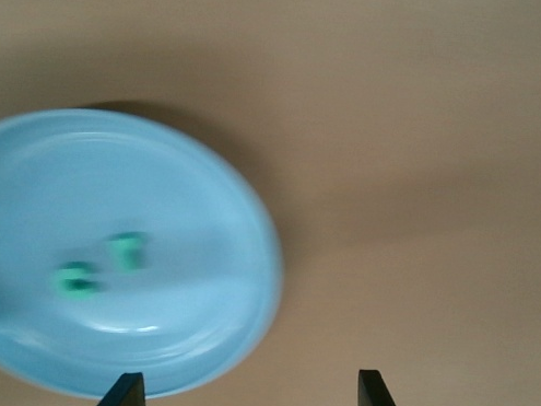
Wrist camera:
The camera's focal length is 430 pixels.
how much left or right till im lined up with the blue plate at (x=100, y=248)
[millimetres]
102 millimetres to the left
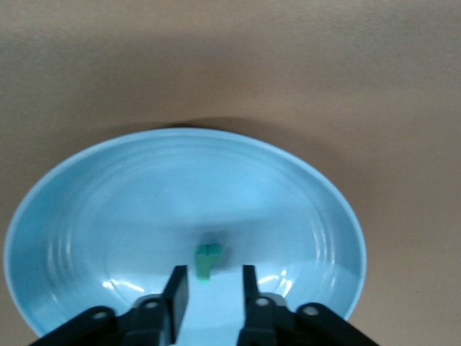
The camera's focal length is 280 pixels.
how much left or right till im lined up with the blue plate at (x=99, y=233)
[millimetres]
68 millimetres to the left
